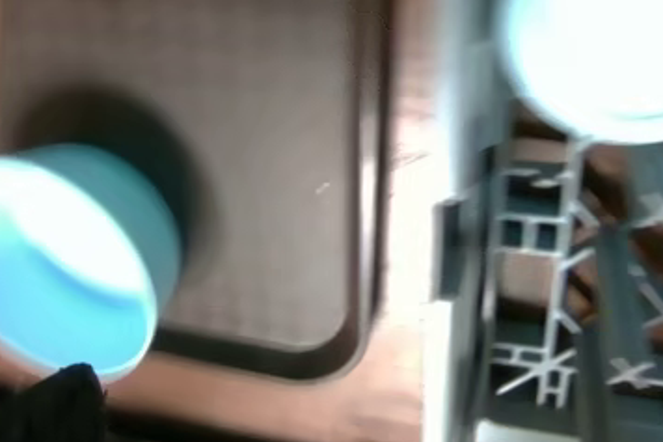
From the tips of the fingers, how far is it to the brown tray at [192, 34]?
about 21.0 cm
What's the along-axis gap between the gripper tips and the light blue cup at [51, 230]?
about 21.5 cm
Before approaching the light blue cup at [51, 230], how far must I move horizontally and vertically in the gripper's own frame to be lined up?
18.2 cm left, 8.4 cm down
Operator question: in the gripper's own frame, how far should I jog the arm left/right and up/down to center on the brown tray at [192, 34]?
8.3 cm left, 2.5 cm up
